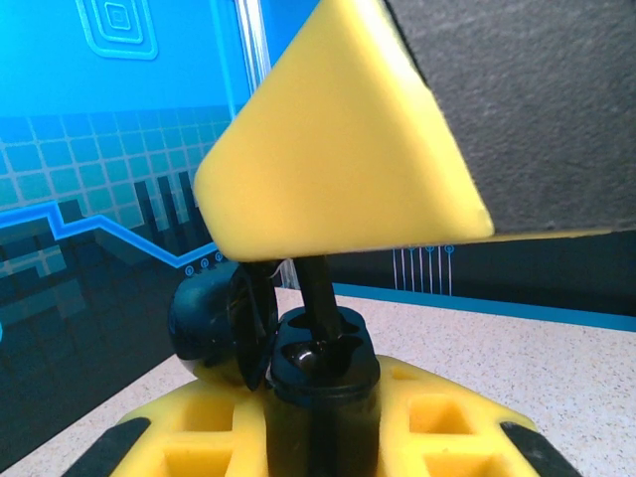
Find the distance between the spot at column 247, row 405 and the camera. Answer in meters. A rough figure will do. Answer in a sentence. The spot at column 247, row 405 sits 0.07 m from the camera.
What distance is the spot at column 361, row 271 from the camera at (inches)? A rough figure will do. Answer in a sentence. Measured from the camera, the spot at column 361, row 271 is 33 in away.
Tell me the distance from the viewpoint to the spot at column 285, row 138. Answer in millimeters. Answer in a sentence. The spot at column 285, row 138 is at a depth of 49 mm.
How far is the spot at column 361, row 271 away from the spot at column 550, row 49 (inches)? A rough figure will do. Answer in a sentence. distance from the spot at column 361, row 271 to the spot at column 550, row 49 is roughly 32 in
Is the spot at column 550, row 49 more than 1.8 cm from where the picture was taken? yes
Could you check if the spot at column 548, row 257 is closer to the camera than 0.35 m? no
